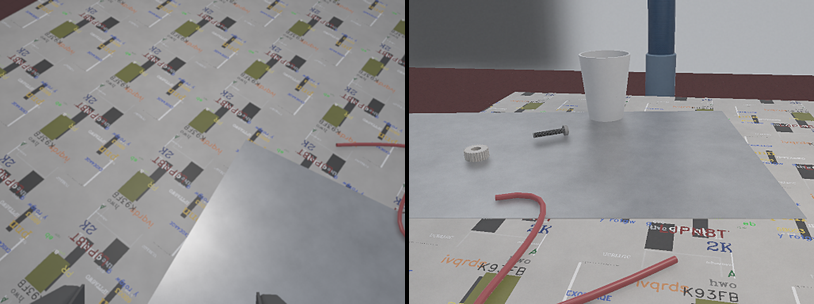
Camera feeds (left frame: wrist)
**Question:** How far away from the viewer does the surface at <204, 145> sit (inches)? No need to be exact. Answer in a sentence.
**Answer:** The distance between the lens and the surface at <204, 145> is 25 in.

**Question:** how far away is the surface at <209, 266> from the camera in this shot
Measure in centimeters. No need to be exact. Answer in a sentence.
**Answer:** From the lens, the surface at <209, 266> is about 54 cm away.

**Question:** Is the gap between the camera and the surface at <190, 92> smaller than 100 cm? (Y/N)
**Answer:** Y.

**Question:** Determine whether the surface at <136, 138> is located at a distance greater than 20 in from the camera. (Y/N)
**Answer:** Y.

